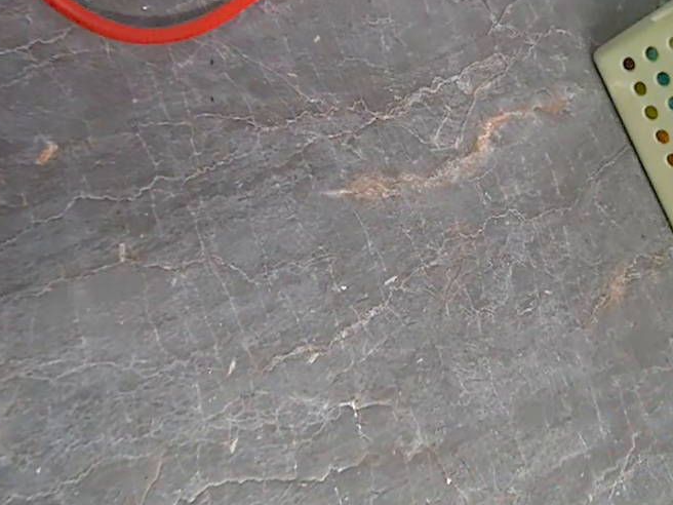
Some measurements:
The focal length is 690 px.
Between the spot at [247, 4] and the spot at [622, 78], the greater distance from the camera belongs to the spot at [622, 78].
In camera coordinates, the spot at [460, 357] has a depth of 12.2 inches.
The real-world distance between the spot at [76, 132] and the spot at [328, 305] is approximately 4.4 inches.
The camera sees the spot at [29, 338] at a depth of 8.9 inches.
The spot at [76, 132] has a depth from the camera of 9.5 inches.
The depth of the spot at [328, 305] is 11.1 inches.
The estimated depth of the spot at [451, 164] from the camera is 12.9 inches.
